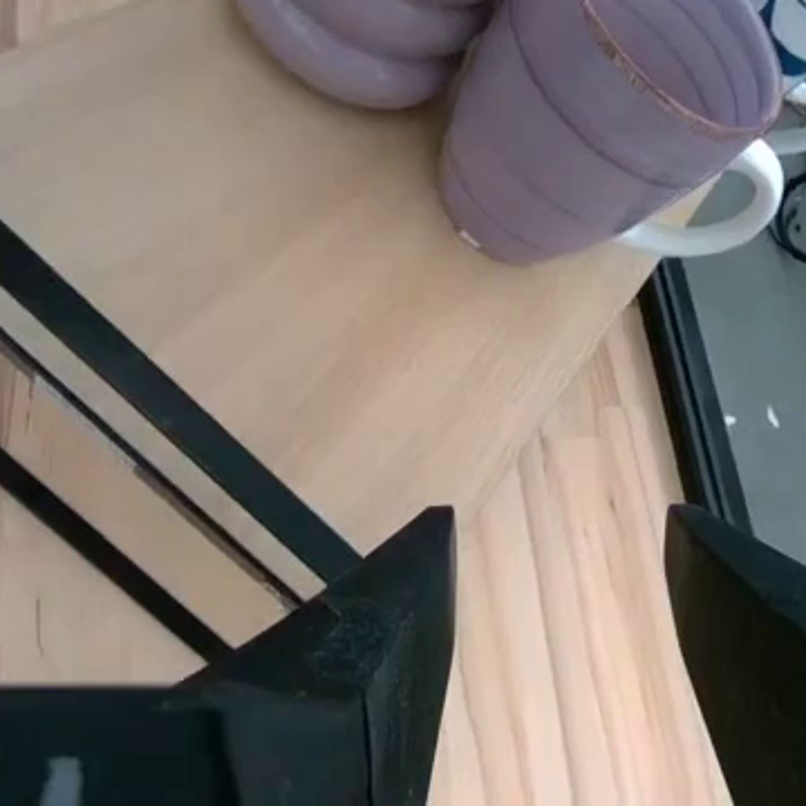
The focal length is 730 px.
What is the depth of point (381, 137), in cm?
27.4
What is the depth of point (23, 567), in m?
0.292
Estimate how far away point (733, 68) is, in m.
0.236
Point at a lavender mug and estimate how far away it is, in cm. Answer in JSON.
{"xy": [619, 99], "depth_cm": 19.6}
